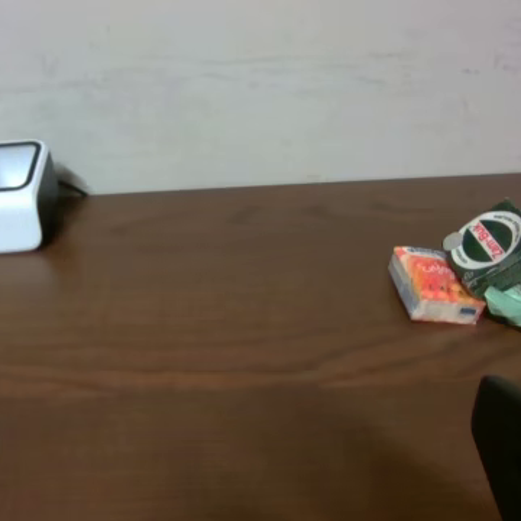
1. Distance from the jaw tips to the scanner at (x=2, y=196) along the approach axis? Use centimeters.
Still 37.7 centimeters.
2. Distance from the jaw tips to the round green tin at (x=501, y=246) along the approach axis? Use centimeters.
Still 24.7 centimeters.
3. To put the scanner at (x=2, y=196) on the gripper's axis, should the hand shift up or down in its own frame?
In gripper coordinates, pointing straight at the scanner at (x=2, y=196) requires the gripper to move down.
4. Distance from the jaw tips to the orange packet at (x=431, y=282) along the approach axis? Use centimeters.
Still 25.1 centimeters.
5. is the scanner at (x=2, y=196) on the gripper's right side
No.
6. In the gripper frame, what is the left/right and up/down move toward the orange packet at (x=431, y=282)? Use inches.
In the gripper frame, pointing the fingers straight at the orange packet at (x=431, y=282) calls for a shift of 6.3 inches right and 3.8 inches down.
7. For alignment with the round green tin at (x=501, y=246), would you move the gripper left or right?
Should be right.
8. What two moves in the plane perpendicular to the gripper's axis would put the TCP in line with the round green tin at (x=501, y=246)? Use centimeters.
It's 20.5 centimeters right and 6.4 centimeters down in the gripper's frame.
